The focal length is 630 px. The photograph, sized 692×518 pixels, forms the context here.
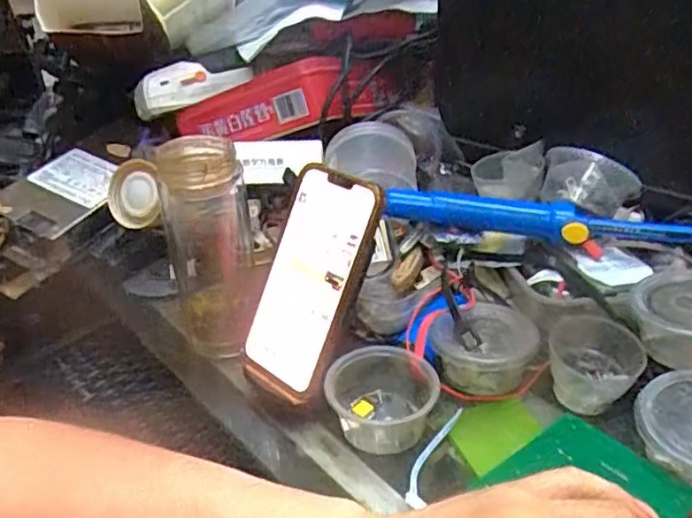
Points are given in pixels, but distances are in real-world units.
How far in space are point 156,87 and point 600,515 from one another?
594mm

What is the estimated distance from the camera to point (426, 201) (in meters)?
0.531

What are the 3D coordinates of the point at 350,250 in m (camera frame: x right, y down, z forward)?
(0.003, -0.006, 0.448)

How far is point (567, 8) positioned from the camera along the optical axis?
0.545 meters

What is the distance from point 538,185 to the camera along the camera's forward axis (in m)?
0.553

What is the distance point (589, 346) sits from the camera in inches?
19.04

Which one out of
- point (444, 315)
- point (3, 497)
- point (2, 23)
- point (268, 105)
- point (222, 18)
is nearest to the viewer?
point (3, 497)

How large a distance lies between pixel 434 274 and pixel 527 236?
0.086 m

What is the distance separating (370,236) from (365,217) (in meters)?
0.014

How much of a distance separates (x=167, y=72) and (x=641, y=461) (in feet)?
1.880

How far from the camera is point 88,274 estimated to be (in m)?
0.666

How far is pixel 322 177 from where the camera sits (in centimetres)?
46.5

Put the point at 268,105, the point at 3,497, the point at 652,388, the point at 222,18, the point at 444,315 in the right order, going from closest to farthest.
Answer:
1. the point at 3,497
2. the point at 652,388
3. the point at 444,315
4. the point at 268,105
5. the point at 222,18

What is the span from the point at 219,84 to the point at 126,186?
0.161 meters

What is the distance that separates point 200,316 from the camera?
0.532m

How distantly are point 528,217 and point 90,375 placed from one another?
493mm

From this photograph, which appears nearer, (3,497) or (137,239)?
(3,497)

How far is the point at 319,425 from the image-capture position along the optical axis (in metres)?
0.453

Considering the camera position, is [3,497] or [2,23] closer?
[3,497]

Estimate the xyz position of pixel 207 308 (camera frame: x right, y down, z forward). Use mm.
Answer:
(-117, 42, 528)

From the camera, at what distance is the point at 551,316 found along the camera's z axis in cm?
49.1

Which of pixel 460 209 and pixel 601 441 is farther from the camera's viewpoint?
pixel 460 209

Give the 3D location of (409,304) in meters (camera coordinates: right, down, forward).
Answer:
(0.052, 0.037, 0.510)
